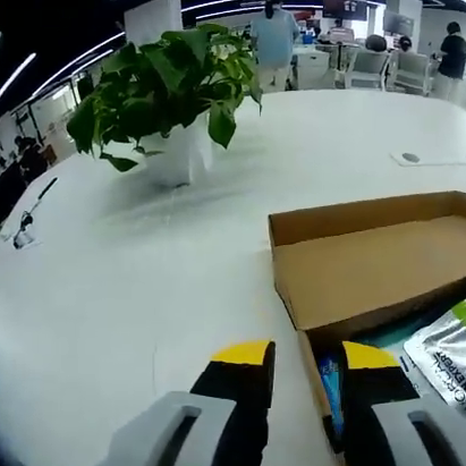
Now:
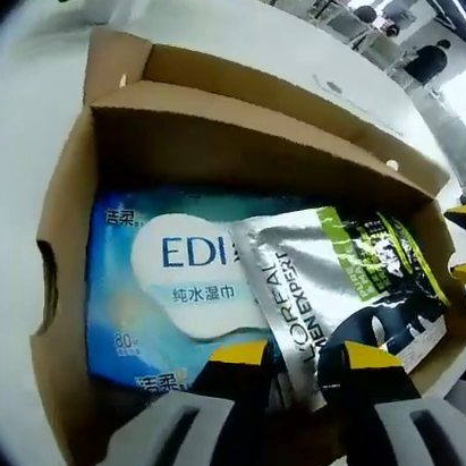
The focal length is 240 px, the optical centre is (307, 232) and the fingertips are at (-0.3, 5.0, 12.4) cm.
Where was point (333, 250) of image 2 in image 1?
out of view
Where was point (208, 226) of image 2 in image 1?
[390, 352]
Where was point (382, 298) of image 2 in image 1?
out of view
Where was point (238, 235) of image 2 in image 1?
[411, 350]
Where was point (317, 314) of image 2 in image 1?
out of view
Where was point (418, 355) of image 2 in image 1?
out of view
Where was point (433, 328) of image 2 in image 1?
out of view
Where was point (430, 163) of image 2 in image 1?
out of view
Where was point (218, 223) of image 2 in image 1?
[395, 348]
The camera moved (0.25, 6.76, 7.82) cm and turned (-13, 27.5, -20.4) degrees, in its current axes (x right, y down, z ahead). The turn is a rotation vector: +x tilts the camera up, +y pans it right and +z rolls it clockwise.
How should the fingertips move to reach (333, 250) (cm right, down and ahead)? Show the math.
Same point in image 1: out of view, so can't triangulate
Depth by eye ≈ 16.1 cm
Right of the camera = (x - centre x) · depth / focal length = (333 - 307) · 16.1 / 240 = 1.7 cm
Down from the camera = (y - centre y) · depth / focal length = (250 - 232) · 16.1 / 240 = 1.2 cm
Offset = (right, down, depth) - fingertips = (1.7, 1.2, 16.1) - (-0.3, 5.0, 12.4) = (2.0, -3.8, 3.7) cm
Would closing now pinch that exact spot? no
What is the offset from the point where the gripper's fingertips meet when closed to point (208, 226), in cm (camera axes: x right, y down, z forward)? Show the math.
Same point in image 1: (390, 352)
Lens distortion: too large to triangulate
Depth by eye ≈ 13.2 cm
Right of the camera ≈ -5.8 cm
Down from the camera ≈ -0.4 cm
Offset = (right, down, depth) - fingertips = (-5.8, -0.4, 13.2) - (-0.3, 5.0, 12.4) = (-5.5, -5.4, 0.8) cm
Would closing now pinch that exact spot? no
